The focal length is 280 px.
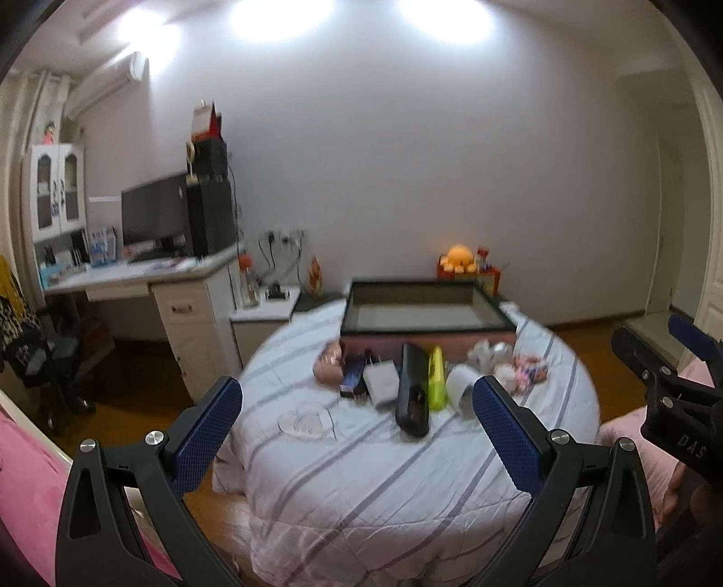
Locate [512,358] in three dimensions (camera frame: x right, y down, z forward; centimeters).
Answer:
(22.9, 8.9, 35.2)

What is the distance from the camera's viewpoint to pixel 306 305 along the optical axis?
1.415 meters

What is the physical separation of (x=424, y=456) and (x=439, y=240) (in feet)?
4.678

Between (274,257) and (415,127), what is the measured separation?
3.514 feet

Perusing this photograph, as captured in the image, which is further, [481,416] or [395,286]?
[395,286]

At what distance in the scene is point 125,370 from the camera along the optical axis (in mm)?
1439

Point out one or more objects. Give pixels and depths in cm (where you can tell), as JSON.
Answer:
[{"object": "long black case", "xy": [412, 393], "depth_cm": 30.2}, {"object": "open box", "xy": [429, 311], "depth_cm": 56.4}, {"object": "yellow-green tube", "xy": [436, 377], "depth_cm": 33.7}, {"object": "clear round dish", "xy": [305, 422]}, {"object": "white charger block", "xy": [382, 384], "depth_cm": 32.4}, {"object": "striped quilt", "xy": [343, 487], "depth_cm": 21.1}]

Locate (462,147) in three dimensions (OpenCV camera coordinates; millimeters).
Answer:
(612, -848, 1327)

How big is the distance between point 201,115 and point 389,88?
1.000 m

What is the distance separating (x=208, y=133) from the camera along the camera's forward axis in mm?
1021

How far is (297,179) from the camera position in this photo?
1368 mm

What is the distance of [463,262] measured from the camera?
4.446 ft

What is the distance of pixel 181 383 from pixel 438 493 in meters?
1.676

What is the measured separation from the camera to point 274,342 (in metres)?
0.466

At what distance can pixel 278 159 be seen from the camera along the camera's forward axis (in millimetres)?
1321

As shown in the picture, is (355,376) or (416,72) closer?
(355,376)

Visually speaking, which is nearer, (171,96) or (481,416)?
(481,416)

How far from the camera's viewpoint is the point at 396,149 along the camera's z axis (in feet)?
4.367
